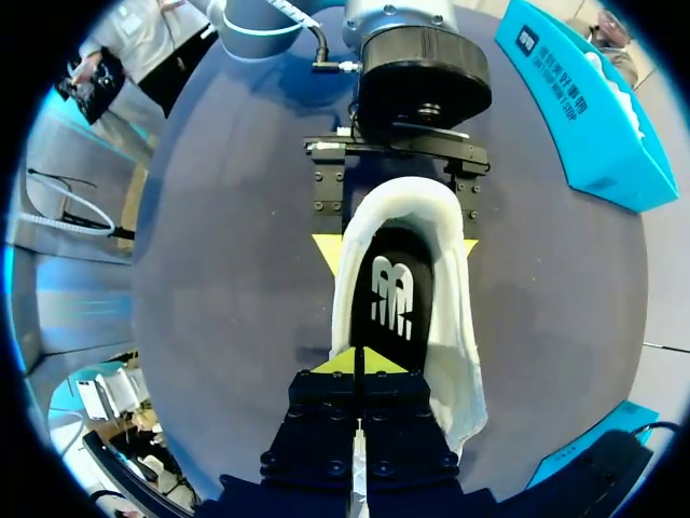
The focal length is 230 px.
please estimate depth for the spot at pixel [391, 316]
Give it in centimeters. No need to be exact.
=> The camera is 15 cm from the spot at pixel [391, 316].
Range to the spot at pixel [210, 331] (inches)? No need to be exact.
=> 8 in from the camera.
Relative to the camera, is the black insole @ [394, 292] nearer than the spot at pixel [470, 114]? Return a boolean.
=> False
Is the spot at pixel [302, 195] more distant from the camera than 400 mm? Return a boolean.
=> False
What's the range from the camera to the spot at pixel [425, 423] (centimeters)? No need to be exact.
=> Its depth is about 6 cm.
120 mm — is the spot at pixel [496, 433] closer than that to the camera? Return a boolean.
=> False
